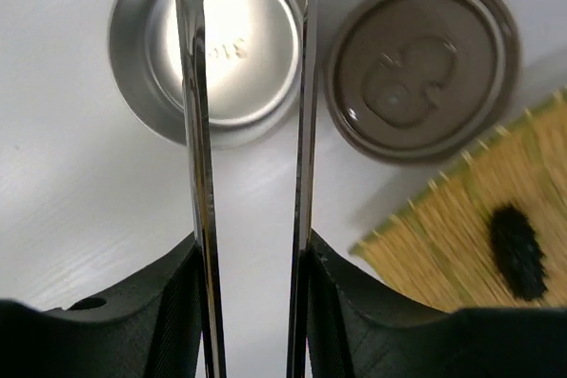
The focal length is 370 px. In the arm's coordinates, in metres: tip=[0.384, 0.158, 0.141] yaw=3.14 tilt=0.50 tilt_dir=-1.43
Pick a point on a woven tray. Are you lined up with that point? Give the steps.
Woven tray: pixel (430, 250)
Going straight down, the gripper lands at: (269, 141)
Offset right in the picture ≈ 0.119 m
Offset up in the picture ≈ -0.073 m
Picture right, in the arm's axes = (cos(yaw), sin(yaw)) = (cos(3.14), sin(3.14)) = (-1.000, 0.002)
Picture up, in the arm's axes = (-sin(yaw), cos(yaw)) = (-0.002, -1.000)
Move = offset right × picture right + offset up × picture up = 0.119 × (-1.000, 0.002) + (-0.073) × (-0.002, -1.000) = (-0.119, 0.073) m
Target = tip + move = (0.384, 0.158) + (-0.119, 0.073) = (0.265, 0.231) m
Distance to move = √((-0.119)² + 0.073²) = 0.140 m
Lined up (within 0.02 m)? 0.140 ≥ 0.02, so no
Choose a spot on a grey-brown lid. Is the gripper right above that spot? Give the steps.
Grey-brown lid: pixel (424, 58)
Going straight down, the gripper lands at: (269, 141)
Offset right in the picture ≈ 0.098 m
Offset up in the picture ≈ 0.060 m
Picture right, in the arm's axes = (cos(yaw), sin(yaw)) = (cos(3.14), sin(3.14)) = (-1.000, 0.002)
Picture up, in the arm's axes = (-sin(yaw), cos(yaw)) = (-0.002, -1.000)
Move = offset right × picture right + offset up × picture up = 0.098 × (-1.000, 0.002) + 0.060 × (-0.002, -1.000) = (-0.098, -0.060) m
Target = tip + move = (0.384, 0.158) + (-0.098, -0.060) = (0.286, 0.098) m
Distance to move = √((-0.098)² + (-0.060)²) = 0.115 m
Lined up (within 0.02 m)? 0.115 ≥ 0.02, so no
